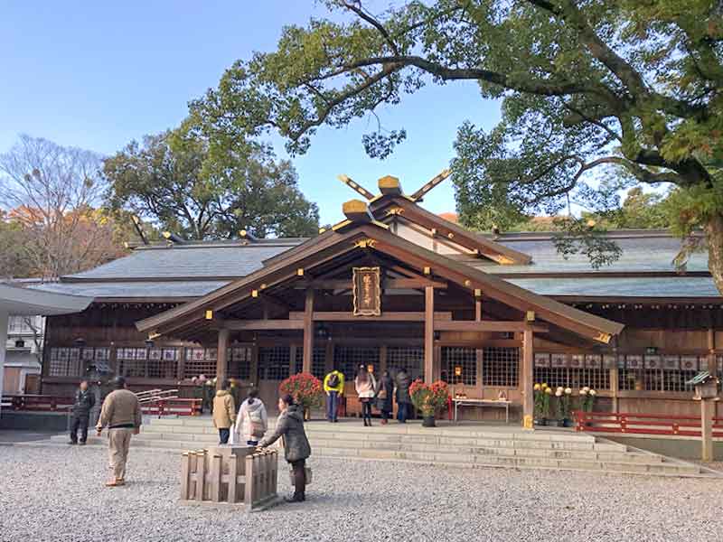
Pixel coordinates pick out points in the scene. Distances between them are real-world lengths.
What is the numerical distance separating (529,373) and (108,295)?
1188 cm

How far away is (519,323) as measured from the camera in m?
13.5

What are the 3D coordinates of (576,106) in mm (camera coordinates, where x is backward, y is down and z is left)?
(-12477, -3210, -4178)

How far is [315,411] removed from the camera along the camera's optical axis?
1670 cm

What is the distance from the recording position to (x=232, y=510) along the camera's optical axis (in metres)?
7.40

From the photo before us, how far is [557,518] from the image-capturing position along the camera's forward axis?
7.49 meters

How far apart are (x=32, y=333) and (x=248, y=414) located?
1168 inches

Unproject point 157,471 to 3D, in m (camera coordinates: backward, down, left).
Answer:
(-10.31, 3.22, 3.28)

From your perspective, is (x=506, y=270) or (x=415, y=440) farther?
(x=506, y=270)

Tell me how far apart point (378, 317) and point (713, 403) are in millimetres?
8082

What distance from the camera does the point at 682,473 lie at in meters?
11.1

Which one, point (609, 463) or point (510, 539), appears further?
point (609, 463)

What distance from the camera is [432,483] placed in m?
9.59

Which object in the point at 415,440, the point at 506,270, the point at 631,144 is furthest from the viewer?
the point at 506,270

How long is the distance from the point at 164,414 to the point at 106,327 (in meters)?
3.63

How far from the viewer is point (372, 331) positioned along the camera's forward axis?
55.3ft

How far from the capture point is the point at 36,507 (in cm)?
754

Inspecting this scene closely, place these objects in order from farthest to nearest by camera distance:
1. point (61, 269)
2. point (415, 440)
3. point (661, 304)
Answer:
point (61, 269)
point (661, 304)
point (415, 440)

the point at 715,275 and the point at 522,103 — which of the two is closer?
the point at 715,275

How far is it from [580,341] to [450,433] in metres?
4.20

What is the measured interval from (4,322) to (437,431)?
1049 centimetres

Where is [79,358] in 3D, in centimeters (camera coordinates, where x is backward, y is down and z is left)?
(-1916, 261, 844)

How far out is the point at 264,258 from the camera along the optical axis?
22328mm
